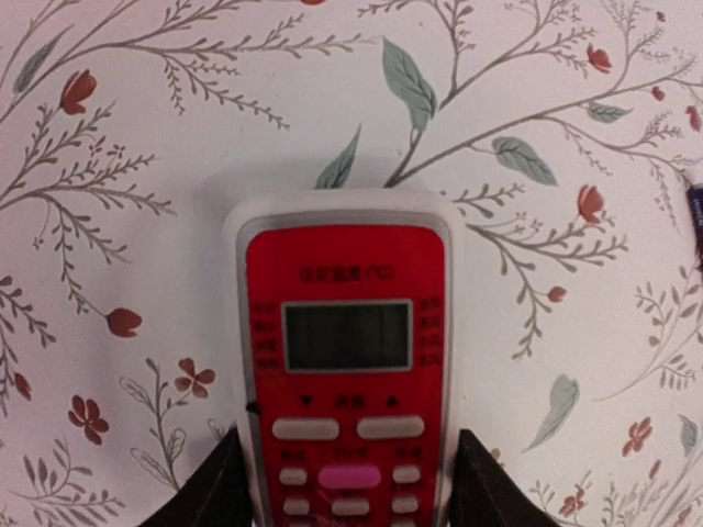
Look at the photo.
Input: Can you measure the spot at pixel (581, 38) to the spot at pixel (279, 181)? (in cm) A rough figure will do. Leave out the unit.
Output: 11
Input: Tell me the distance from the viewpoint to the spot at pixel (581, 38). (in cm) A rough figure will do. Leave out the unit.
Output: 10
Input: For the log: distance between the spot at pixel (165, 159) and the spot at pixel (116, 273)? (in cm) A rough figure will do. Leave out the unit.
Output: 4
